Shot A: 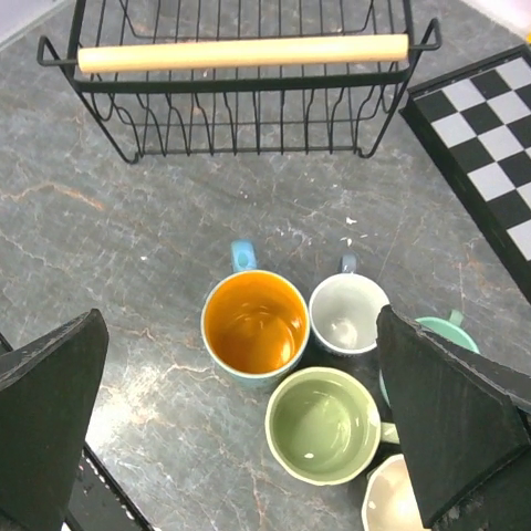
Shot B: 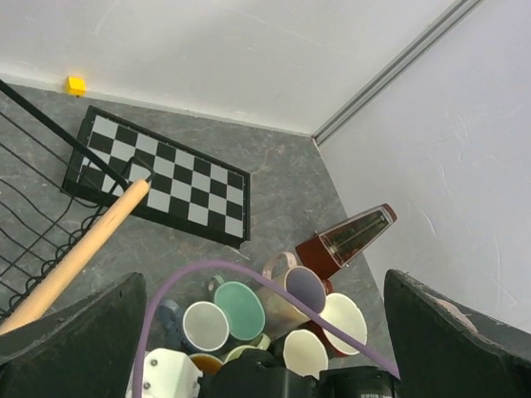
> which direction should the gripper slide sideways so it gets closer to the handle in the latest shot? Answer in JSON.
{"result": "left"}
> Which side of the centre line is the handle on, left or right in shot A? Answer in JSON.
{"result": "right"}
